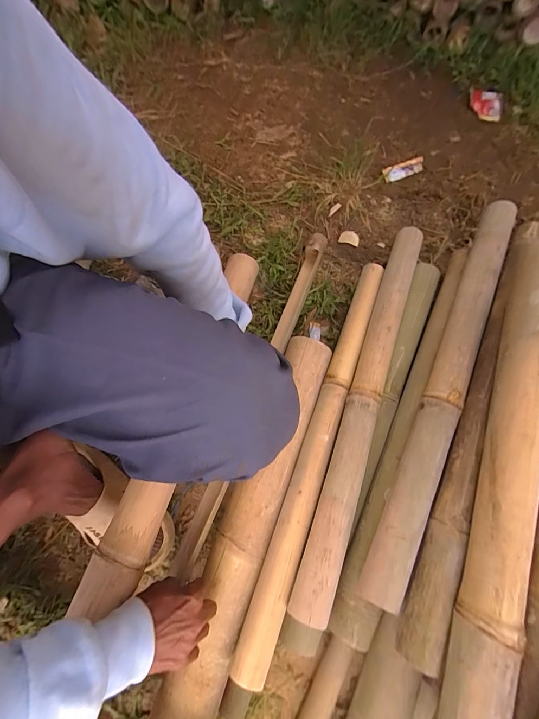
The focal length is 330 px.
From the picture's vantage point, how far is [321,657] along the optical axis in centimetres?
50.7

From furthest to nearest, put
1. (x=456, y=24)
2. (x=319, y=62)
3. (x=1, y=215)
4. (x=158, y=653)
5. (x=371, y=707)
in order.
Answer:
(x=319, y=62)
(x=456, y=24)
(x=371, y=707)
(x=158, y=653)
(x=1, y=215)

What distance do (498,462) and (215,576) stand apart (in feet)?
1.333

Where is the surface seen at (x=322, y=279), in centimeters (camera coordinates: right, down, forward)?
(11.5, -17.5, 71.4)

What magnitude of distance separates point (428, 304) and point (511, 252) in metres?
0.150

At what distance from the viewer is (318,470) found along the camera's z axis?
502mm

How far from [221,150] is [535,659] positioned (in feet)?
3.431

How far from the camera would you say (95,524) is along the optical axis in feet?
1.646

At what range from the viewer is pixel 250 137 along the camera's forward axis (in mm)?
834

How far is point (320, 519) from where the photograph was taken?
0.467 m

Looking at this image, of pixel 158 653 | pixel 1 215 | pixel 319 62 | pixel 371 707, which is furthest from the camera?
pixel 319 62

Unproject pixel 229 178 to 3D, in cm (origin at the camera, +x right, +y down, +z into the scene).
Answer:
(-9.6, -43.2, 78.4)

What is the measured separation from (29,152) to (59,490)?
439 millimetres

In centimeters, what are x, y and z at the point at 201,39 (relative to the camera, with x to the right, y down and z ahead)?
(-19.7, -92.2, 94.5)

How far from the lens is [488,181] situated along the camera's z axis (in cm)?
72.0

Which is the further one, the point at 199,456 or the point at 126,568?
the point at 126,568

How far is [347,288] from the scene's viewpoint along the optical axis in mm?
705

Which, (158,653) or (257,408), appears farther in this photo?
(158,653)

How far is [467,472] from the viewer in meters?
0.430

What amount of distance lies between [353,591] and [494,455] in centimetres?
26.2

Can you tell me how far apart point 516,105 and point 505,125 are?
0.166 ft

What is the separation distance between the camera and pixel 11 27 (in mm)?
162

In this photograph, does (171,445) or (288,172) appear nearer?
(171,445)
